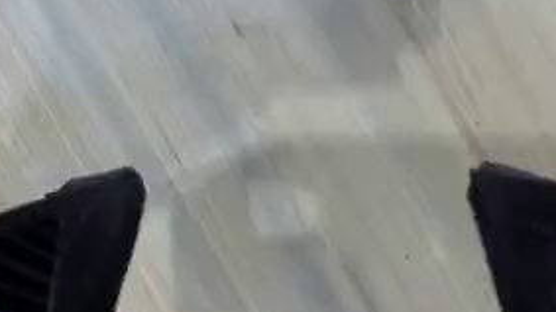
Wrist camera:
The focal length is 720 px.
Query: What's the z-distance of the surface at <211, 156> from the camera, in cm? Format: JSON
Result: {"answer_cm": 38.3}
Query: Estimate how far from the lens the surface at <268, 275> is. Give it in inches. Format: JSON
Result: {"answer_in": 15.2}
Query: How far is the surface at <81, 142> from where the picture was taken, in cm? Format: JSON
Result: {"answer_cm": 38.5}
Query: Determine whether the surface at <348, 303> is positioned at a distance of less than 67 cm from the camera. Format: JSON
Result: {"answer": true}
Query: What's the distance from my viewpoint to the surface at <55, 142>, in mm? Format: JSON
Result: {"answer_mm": 386}
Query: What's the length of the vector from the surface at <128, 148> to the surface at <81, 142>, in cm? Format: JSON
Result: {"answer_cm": 2.5}
